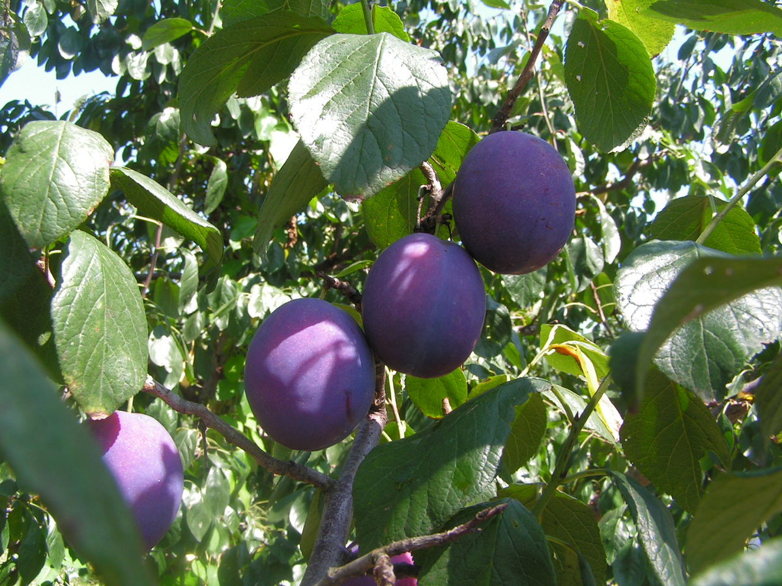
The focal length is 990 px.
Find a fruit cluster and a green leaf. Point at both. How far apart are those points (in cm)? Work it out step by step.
Fruit cluster: at (411, 297), depth ≈ 31.0 cm
Green leaf: at (436, 468), depth ≈ 30.3 cm
Gap in the image plane ≈ 5.2 cm
Depth gap = 31.0 - 30.3 = 0.7 cm
Distance = √(gap in the image plane² + depth gap²) = √(5.2² + 0.7²) = 5.2 cm
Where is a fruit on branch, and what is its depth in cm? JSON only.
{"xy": [309, 374], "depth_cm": 31.1}
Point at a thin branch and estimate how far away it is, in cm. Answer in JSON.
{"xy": [238, 437], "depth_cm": 31.2}
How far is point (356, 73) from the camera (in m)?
0.302
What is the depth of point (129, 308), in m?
0.304
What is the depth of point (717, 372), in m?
0.273
